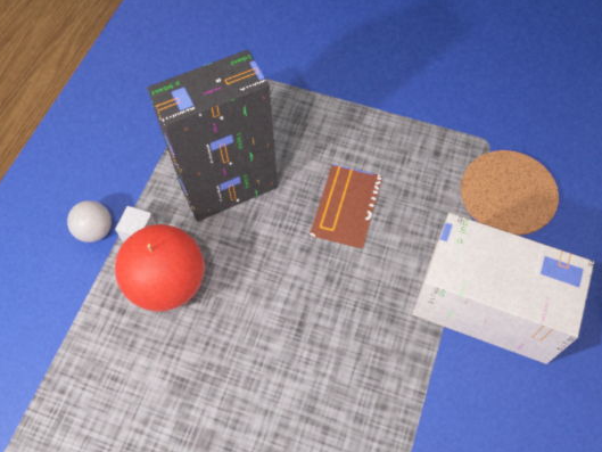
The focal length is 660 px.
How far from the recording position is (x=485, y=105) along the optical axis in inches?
28.29

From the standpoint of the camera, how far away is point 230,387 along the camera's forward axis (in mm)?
582

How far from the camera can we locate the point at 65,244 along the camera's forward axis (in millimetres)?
648

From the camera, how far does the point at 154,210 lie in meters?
0.664

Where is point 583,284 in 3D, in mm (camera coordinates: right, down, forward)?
(230, 47, 538)

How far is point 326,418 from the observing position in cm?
56.9

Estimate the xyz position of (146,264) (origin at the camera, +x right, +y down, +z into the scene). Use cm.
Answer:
(-13.0, 3.3, 55.9)

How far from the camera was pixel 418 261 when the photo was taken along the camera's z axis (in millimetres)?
635

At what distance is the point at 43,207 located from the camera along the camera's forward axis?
0.666 meters

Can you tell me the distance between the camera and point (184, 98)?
0.522 meters

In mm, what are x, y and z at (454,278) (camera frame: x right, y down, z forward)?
(126, 43, 542)

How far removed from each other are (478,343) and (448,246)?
0.105m

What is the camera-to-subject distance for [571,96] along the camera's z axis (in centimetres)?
72.3
